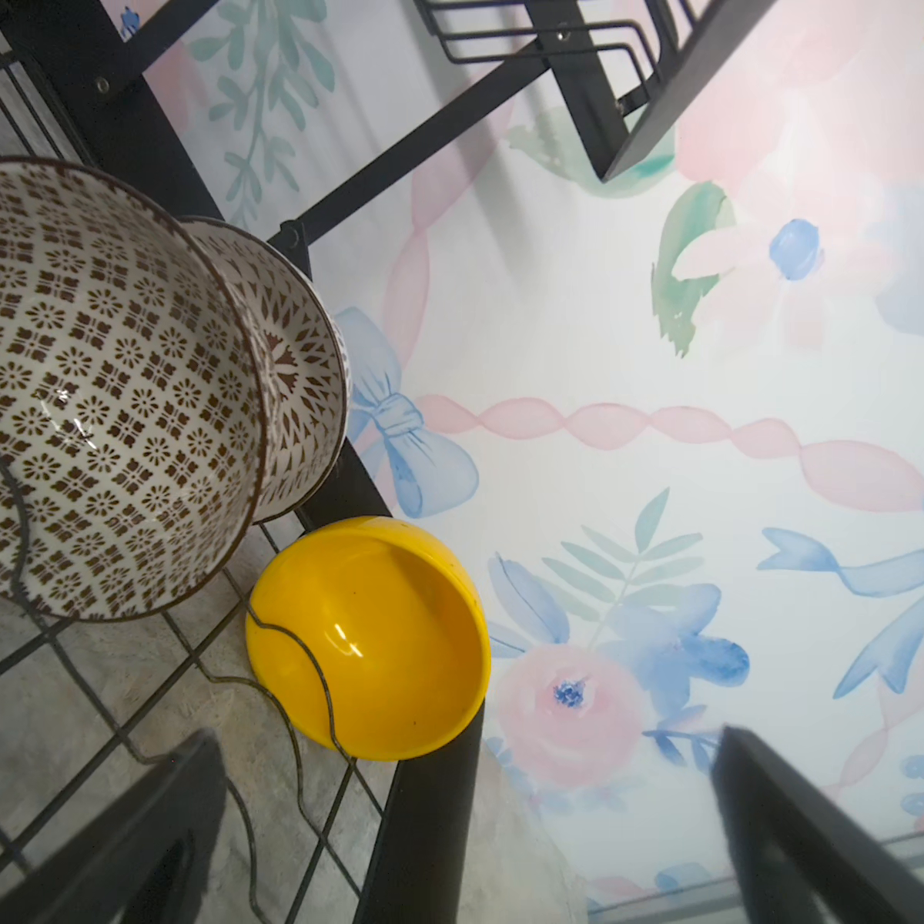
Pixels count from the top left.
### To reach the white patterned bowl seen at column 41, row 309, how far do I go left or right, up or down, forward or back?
138 mm to the left, 53 mm up, 112 mm forward

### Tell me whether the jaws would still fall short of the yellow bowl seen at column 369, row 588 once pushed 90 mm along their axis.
Yes

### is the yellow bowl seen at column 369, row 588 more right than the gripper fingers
No

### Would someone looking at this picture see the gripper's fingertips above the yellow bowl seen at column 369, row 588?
No

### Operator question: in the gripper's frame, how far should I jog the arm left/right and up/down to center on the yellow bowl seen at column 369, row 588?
48 mm to the left, 79 mm down

